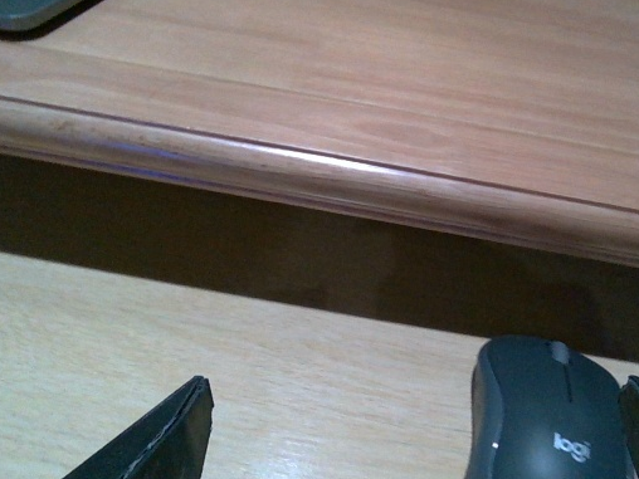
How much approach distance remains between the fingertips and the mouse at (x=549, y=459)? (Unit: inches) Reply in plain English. That'd be 1.4 inches.
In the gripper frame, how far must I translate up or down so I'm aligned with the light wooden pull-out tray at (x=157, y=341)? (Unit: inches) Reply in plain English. It's 2.3 inches down in the gripper's frame.
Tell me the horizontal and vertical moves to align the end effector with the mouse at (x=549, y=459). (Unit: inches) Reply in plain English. Adjust 1.9 inches right and 2.3 inches down.
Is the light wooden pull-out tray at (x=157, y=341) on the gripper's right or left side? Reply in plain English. Easy: left.
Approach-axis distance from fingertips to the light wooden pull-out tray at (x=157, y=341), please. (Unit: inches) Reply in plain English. About 3.8 inches, forward only.
